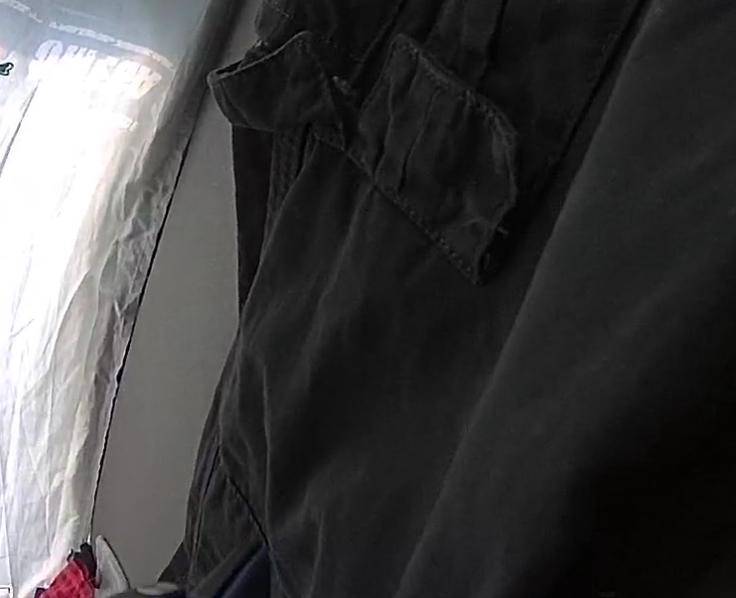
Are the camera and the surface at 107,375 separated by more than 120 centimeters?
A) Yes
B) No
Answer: B) No
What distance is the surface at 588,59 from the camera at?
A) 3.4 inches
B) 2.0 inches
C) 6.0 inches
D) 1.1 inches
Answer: C) 6.0 inches
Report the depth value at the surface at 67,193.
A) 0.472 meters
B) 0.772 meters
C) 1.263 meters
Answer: A) 0.472 meters
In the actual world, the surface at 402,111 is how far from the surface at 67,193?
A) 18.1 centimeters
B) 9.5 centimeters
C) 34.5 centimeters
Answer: C) 34.5 centimeters
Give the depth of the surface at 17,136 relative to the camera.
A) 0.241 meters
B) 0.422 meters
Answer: B) 0.422 meters
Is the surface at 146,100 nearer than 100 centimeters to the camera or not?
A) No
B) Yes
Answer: B) Yes
